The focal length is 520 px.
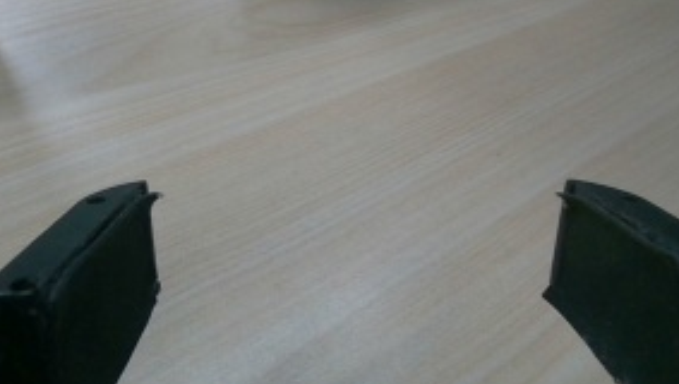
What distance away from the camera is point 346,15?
0.262 m

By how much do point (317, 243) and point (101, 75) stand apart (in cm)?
11.7

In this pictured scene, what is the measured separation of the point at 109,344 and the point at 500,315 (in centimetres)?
11.5

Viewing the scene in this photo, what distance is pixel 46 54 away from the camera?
0.688ft

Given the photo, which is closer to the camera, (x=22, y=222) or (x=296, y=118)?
(x=22, y=222)

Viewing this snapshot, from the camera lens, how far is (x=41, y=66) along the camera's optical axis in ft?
0.668

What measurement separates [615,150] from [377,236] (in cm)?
11.5

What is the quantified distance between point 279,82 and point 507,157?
0.097m

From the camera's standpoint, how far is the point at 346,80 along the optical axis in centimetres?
22.4

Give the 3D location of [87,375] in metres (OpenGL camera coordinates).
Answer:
(-0.035, -0.025, -0.071)

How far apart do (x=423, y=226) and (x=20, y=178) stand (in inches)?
5.25

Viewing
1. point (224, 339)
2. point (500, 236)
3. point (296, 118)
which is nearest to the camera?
point (224, 339)

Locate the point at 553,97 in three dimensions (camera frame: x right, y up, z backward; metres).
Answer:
(0.096, 0.043, -0.237)

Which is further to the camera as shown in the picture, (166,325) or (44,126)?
(44,126)

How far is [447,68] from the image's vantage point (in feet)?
0.791

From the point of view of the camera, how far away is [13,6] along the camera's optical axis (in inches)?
9.06

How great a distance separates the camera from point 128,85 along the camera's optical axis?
0.203 metres

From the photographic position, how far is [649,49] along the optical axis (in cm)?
27.8

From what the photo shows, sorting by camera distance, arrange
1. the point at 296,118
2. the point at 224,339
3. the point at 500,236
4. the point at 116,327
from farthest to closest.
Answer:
the point at 296,118
the point at 500,236
the point at 224,339
the point at 116,327

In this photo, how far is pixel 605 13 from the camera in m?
0.301

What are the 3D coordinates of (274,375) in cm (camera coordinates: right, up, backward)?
(-1.7, -4.7, -13.5)

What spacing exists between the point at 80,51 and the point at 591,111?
0.732 ft

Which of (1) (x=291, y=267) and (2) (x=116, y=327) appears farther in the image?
(1) (x=291, y=267)
